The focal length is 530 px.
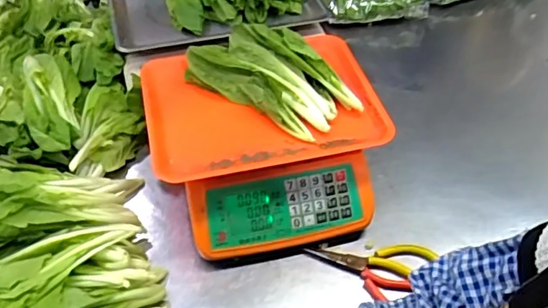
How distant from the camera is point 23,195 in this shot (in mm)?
603

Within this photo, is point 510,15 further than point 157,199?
Yes

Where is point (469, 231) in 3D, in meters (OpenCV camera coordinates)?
(0.263, 0.104, 0.704)

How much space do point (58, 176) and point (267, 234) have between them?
291 mm

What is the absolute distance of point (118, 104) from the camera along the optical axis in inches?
31.59

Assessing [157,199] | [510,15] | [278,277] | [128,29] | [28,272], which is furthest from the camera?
[510,15]

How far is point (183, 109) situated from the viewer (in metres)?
0.697

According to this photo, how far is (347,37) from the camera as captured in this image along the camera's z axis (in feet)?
3.248

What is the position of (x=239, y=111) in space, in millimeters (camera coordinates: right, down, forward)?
(-45, -55, 691)

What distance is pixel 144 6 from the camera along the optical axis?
857 millimetres

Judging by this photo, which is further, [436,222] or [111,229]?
[436,222]

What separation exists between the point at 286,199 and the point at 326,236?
7.0cm

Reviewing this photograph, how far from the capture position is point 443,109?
876mm

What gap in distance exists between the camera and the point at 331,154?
0.643m

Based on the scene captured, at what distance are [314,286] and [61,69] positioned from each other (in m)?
0.501

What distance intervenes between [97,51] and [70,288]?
1.275ft

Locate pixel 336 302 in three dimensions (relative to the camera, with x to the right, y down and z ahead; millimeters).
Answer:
(76, 179, 632)

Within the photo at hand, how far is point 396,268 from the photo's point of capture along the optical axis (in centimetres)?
65.6

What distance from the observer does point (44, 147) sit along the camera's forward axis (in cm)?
69.6

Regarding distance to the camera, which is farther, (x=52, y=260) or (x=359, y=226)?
(x=359, y=226)

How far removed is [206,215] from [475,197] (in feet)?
1.238

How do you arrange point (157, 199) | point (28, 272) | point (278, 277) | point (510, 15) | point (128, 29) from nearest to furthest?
point (28, 272)
point (278, 277)
point (157, 199)
point (128, 29)
point (510, 15)

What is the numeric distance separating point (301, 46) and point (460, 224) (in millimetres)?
319
